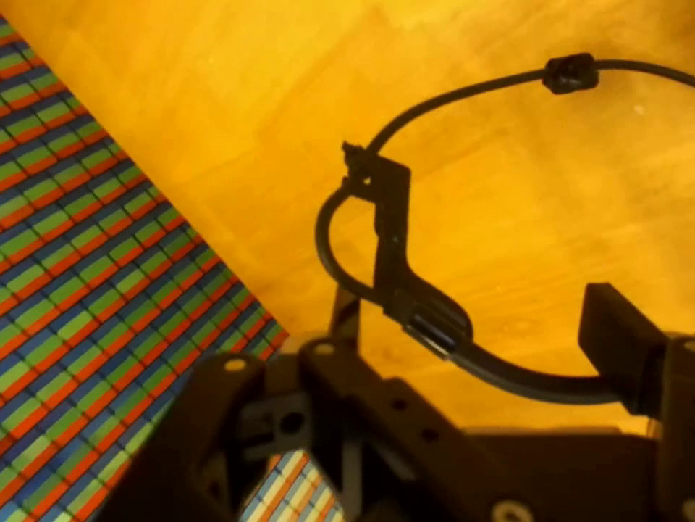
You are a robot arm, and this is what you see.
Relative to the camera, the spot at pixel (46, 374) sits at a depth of 0.479 metres.
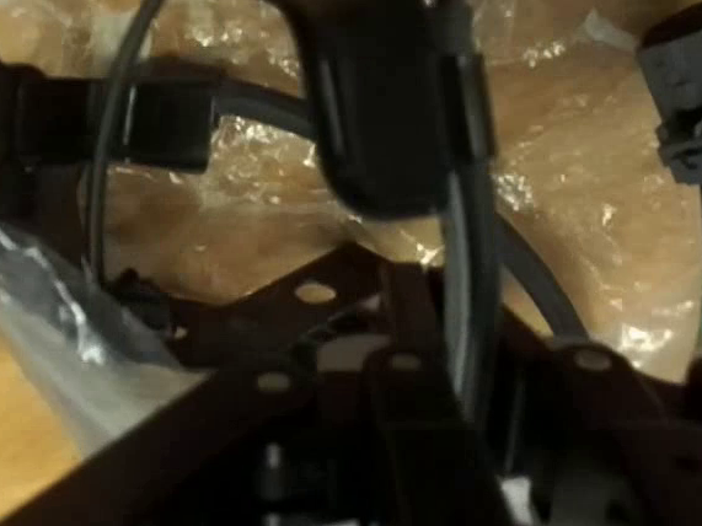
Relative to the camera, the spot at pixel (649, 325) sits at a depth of 0.261 metres.
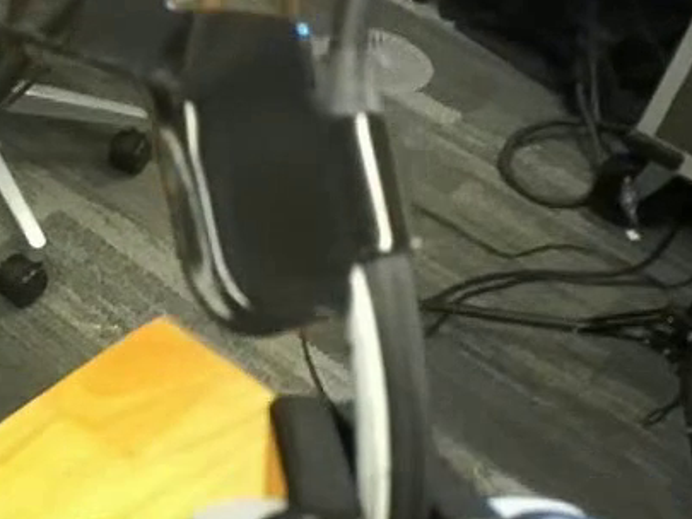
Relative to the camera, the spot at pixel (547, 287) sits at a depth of 2.246 metres.
